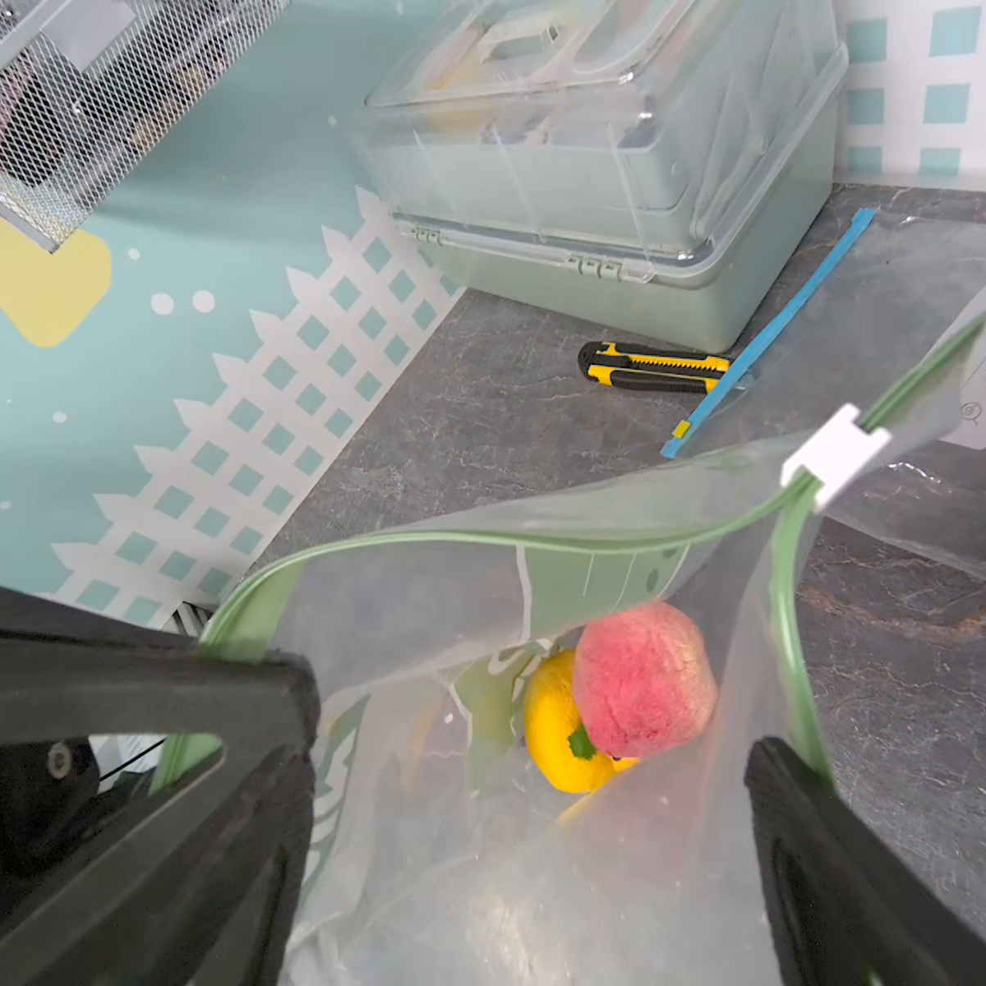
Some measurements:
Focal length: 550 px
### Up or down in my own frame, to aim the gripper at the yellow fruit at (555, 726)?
In the gripper's own frame, the vertical direction toward the yellow fruit at (555, 726) is down.

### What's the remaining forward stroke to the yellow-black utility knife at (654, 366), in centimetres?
About 41.6 cm along the axis.

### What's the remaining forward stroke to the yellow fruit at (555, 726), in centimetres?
About 15.3 cm along the axis.

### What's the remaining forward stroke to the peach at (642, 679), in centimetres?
About 13.2 cm along the axis.

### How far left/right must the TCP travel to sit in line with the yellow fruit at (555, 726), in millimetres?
It comes to 14 mm right.

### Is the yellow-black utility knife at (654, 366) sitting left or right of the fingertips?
Easy: right.

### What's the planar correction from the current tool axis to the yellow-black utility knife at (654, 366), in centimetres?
Move the gripper 10.9 cm right and 4.8 cm down.

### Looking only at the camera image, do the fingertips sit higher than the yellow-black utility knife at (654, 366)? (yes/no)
No.

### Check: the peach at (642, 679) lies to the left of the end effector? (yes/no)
no

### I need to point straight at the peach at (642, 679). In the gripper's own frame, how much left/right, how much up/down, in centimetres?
To line the gripper up with the peach at (642, 679) in its own frame, it should move 5.4 cm right and 10.8 cm down.

